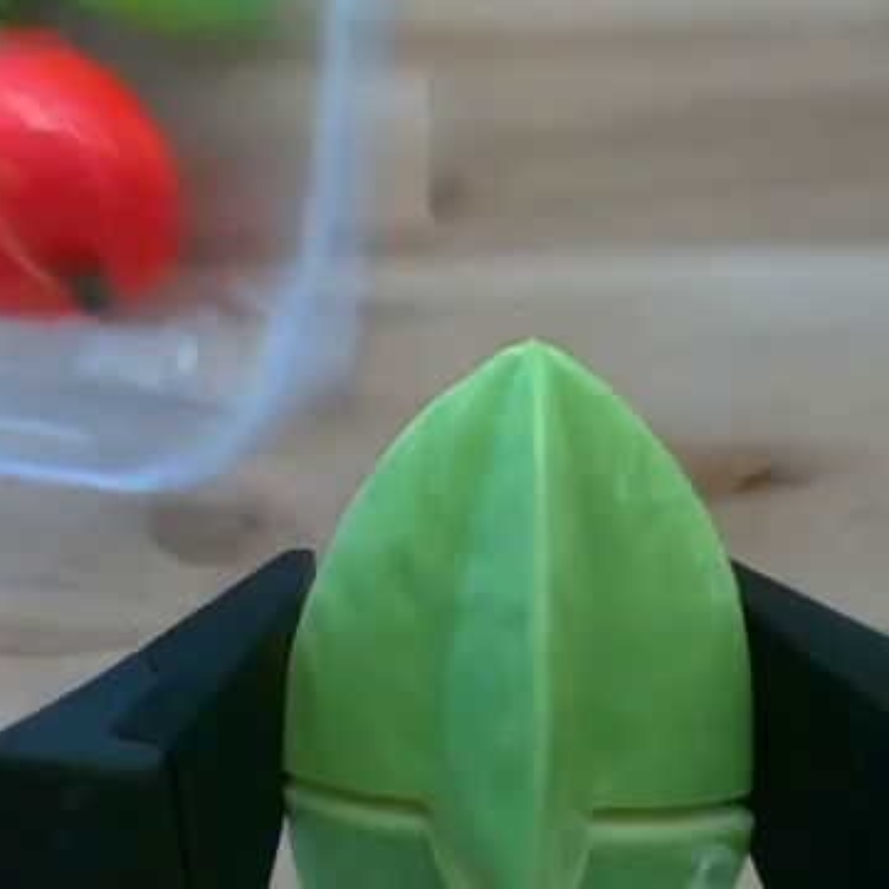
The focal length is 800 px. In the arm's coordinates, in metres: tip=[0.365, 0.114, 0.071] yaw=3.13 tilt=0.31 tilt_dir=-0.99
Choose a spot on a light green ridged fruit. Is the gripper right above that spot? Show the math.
Light green ridged fruit: pixel (519, 616)
Spot straight below the gripper: (501, 586)
Error right in the image ≈ 0.004 m
Error up in the image ≈ 0.005 m (as if seen from straight overhead; perspective puts the point's pixel below the landing spot)
Image right, in the arm's axes = (cos(yaw), sin(yaw)) = (cos(3.13), sin(3.13)) = (-1.000, 0.012)
Image up, in the arm's axes = (-sin(yaw), cos(yaw)) = (-0.012, -1.000)
Move = error right · image right + error up · image up = 0.004 · (-1.000, 0.012) + 0.005 · (-0.012, -1.000) = (-0.004, -0.005) m
Target = tip + move = (0.365, 0.114) + (-0.004, -0.005) = (0.361, 0.109) m
Distance to move = √((-0.004)² + (-0.005)²) = 0.006 m
Lined up (within 0.02 m)? 0.006 < 0.02, so yes
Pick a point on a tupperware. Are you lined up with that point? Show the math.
Tupperware: pixel (329, 272)
Spot straight below the gripper: (501, 586)
Error right in the image ≈ -0.049 m
Error up in the image ≈ 0.051 m
Image right, in the arm's axes = (cos(yaw), sin(yaw)) = (cos(3.13), sin(3.13)) = (-1.000, 0.012)
Image up, in the arm's axes = (-sin(yaw), cos(yaw)) = (-0.012, -1.000)
Move = error right · image right + error up · image up = -0.049 · (-1.000, 0.012) + 0.051 · (-0.012, -1.000) = (0.048, -0.052) m
Target = tip + move = (0.365, 0.114) + (0.048, -0.052) = (0.413, 0.062) m
Distance to move = √(0.048² + (-0.052)²) = 0.071 m
Lined up (within 0.02 m)? 0.071 ≥ 0.02, so no
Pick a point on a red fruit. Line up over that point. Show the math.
Red fruit: pixel (20, 171)
Spot straight below the gripper: (501, 586)
Error right in the image ≈ -0.105 m
Error up in the image ≈ 0.070 m
Image right, in the arm's axes = (cos(yaw), sin(yaw)) = (cos(3.13), sin(3.13)) = (-1.000, 0.012)
Image up, in the arm's axes = (-sin(yaw), cos(yaw)) = (-0.012, -1.000)
Move = error right · image right + error up · image up = -0.105 · (-1.000, 0.012) + 0.070 · (-0.012, -1.000) = (0.104, -0.071) m
Target = tip + move = (0.365, 0.114) + (0.104, -0.071) = (0.469, 0.043) m
Distance to move = √(0.104² + (-0.071)²) = 0.126 m
Lined up before the move (within 0.02 m)? 0.126 ≥ 0.02, so no
